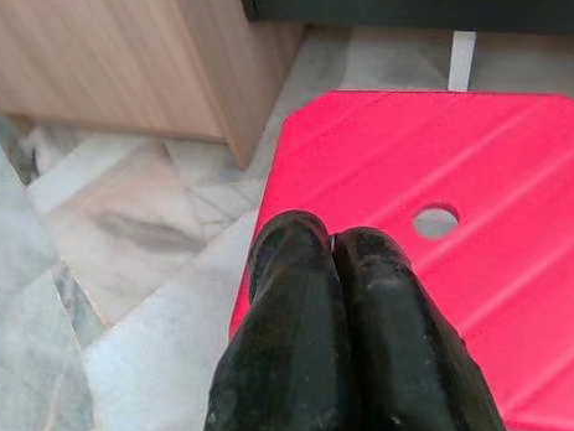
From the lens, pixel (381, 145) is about 39.5 cm away.
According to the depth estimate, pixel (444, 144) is 38.4 cm from the camera.
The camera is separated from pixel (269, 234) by 8.7 cm.
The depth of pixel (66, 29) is 78.9 cm.
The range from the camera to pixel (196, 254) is 89.1 cm.
